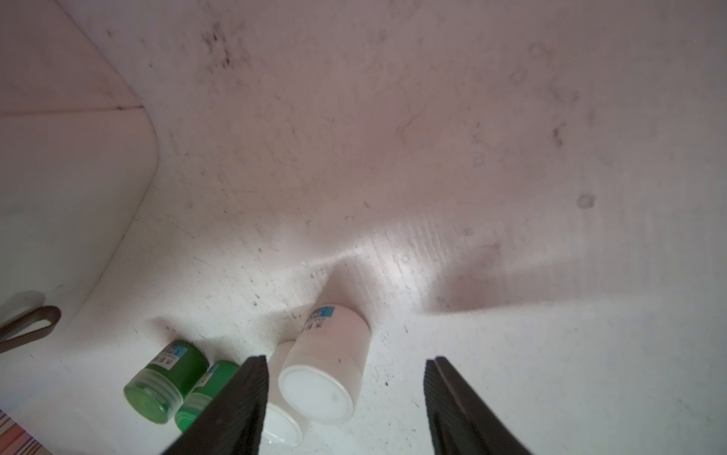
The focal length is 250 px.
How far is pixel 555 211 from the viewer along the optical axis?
3.27 inches

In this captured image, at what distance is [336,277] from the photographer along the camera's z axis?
0.394 ft

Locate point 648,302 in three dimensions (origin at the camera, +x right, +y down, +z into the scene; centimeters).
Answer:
(10.1, 2.4, 8.7)

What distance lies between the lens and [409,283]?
0.11 meters

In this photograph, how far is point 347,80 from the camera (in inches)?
3.32

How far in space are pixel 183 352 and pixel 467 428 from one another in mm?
179

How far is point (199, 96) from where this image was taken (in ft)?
0.33

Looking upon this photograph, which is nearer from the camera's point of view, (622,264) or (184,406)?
(622,264)

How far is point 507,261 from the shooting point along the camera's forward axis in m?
0.09

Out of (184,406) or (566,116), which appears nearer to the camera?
(566,116)

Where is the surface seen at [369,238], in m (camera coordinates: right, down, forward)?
(0.007, 0.004, 0.106)

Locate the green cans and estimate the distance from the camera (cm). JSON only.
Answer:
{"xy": [161, 382], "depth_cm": 15.6}

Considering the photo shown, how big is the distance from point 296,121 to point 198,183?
0.195 ft

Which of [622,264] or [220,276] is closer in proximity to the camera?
[622,264]

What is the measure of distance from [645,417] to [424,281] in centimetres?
10.4

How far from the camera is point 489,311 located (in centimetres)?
10.5

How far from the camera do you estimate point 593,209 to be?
80 mm

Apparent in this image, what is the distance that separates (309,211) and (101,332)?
0.23m
